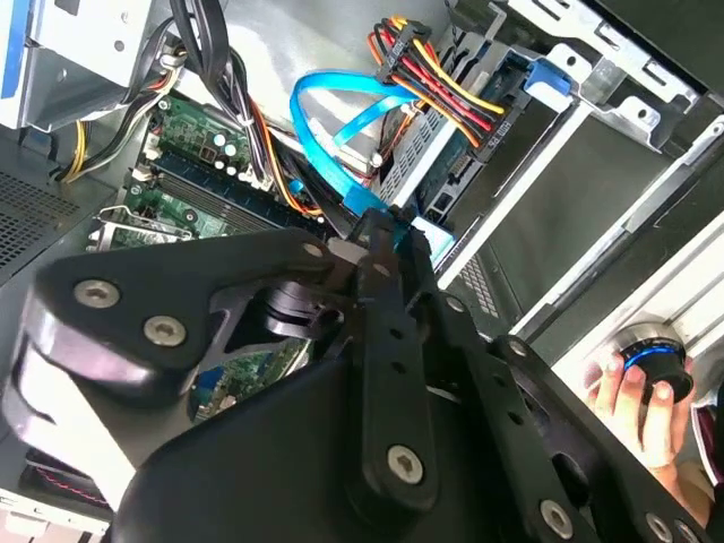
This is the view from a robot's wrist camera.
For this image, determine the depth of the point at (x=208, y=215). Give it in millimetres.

The distance from the camera to the point at (x=208, y=215) is 345 millimetres.

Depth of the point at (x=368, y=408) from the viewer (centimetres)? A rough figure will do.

The z-distance from the camera to the point at (x=368, y=408) is 7 centimetres.

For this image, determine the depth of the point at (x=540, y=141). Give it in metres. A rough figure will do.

The distance from the camera to the point at (x=540, y=141) is 0.18 metres.

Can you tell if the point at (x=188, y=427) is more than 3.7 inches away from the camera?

nope

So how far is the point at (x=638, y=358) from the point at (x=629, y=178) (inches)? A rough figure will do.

The distance separating the point at (x=638, y=358) and the point at (x=629, y=178) is roughly 10 inches.

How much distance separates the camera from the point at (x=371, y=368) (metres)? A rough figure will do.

The z-distance from the camera to the point at (x=371, y=368) is 0.08 metres.

